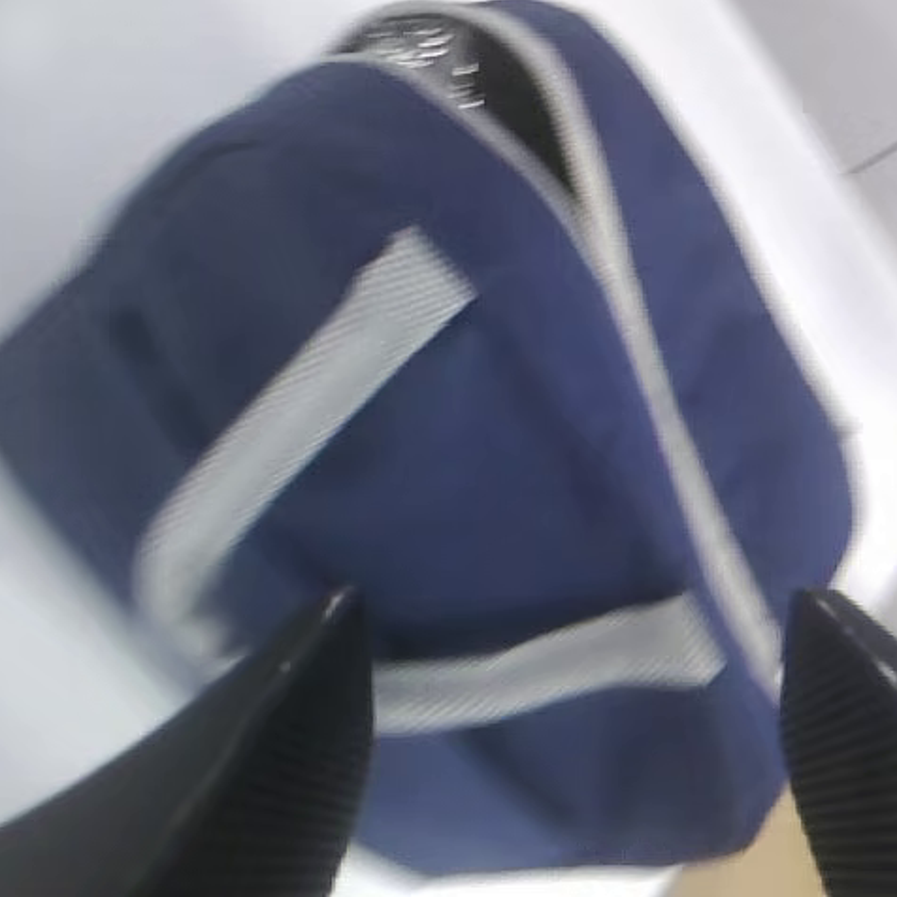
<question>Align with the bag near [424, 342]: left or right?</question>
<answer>Left.</answer>
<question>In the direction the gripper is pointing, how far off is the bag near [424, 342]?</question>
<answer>0.074 meters.</answer>
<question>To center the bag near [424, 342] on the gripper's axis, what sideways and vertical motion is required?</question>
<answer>0.030 meters left, then 0.021 meters up.</answer>
